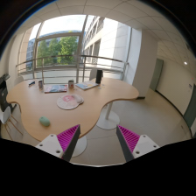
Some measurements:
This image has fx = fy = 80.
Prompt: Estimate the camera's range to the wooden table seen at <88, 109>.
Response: 0.61m

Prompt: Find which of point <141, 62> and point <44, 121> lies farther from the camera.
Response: Point <141, 62>

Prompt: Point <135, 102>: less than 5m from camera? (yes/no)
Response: Yes

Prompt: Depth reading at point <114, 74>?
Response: 2.58m

